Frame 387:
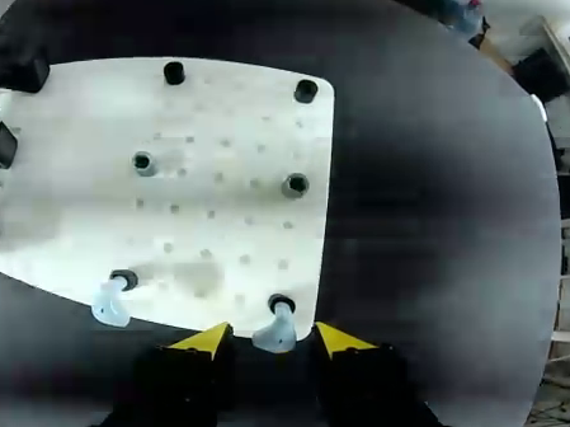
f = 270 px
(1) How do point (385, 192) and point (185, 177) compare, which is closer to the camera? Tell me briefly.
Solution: Going with point (185, 177).
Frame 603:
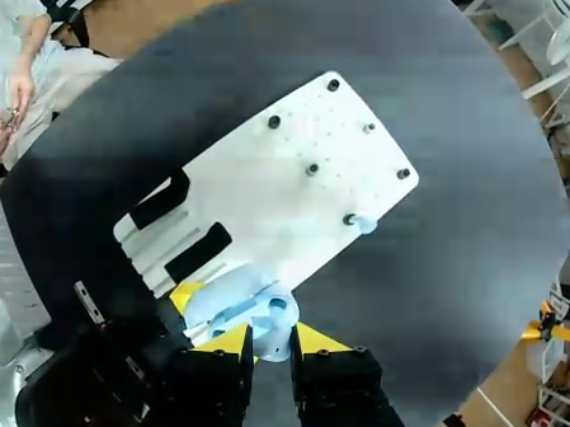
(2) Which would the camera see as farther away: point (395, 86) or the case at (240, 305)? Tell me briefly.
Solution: Point (395, 86) is more distant.
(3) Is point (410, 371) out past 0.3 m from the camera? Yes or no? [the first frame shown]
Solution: no
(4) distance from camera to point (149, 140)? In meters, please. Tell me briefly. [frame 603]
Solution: 0.255 m from the camera.
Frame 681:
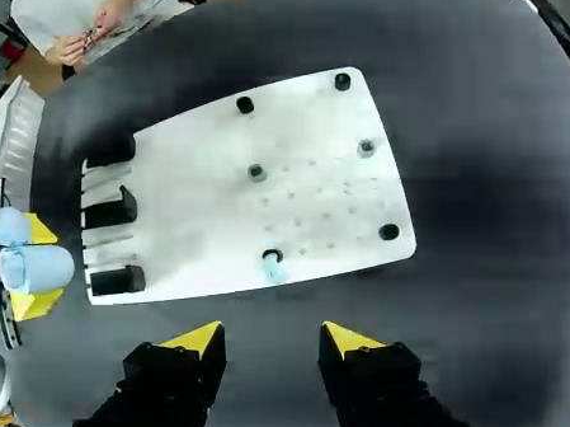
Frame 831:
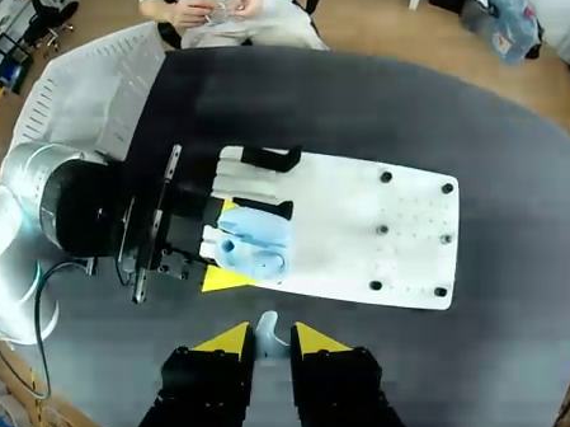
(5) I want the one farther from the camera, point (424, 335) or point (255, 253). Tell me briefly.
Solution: I'd go with point (424, 335).
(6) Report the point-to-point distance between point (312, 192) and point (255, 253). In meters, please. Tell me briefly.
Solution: Best guess: 0.152 m.
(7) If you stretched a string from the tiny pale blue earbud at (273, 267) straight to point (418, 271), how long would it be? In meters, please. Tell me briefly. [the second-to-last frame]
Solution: My estimate is 0.104 m.
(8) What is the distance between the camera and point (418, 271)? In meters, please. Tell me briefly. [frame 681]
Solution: Looks like 0.174 m.
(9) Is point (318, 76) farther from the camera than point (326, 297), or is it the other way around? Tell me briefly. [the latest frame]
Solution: Looks like point (318, 76).
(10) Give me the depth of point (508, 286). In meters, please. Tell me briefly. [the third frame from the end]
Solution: 0.284 m, roughly.
